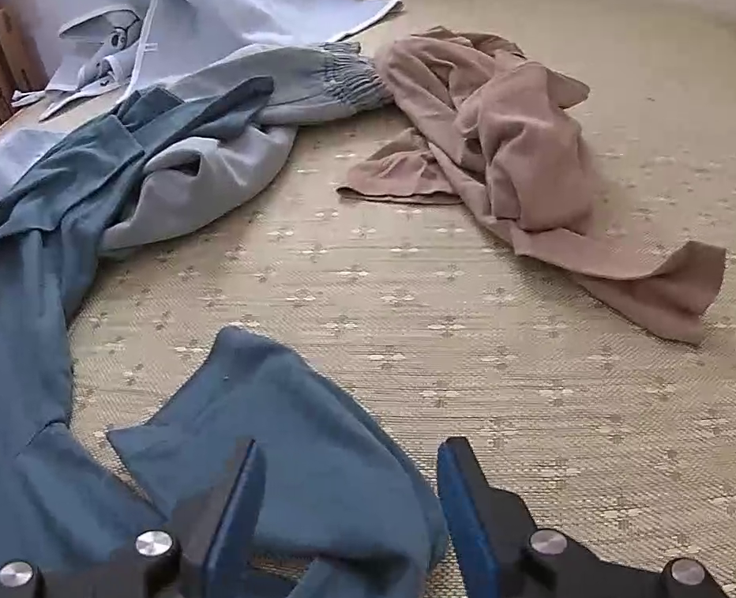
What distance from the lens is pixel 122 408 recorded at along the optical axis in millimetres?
272

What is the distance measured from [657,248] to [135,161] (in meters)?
0.43

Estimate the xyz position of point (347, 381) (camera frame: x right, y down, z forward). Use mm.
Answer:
(-11, 46, 268)

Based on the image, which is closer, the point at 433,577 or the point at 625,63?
the point at 433,577

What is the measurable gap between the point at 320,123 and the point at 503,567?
1.619ft

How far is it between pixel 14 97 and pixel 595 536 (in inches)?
60.71

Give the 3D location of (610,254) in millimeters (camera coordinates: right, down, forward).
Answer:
(157, -30, 289)

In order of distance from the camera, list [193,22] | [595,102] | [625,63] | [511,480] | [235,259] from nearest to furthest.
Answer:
[511,480] → [235,259] → [595,102] → [625,63] → [193,22]

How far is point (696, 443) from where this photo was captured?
20.8 centimetres

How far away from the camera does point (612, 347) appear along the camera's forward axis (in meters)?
0.26

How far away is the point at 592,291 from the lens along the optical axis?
28.4 cm

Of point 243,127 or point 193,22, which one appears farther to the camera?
point 193,22

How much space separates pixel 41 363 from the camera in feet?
0.93

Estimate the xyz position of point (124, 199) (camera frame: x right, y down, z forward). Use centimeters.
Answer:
(-19.8, -8.4, 35.8)

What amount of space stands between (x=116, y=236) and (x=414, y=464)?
288mm

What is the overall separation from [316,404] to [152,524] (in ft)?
0.35

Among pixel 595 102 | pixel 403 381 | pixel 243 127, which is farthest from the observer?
pixel 595 102

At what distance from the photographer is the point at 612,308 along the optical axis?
0.28 metres

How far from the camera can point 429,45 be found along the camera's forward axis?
45.7cm

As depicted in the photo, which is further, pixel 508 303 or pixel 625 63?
pixel 625 63

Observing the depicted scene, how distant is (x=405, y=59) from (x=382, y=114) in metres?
0.07

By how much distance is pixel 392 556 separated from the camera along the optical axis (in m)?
0.17

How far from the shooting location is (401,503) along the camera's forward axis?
187mm
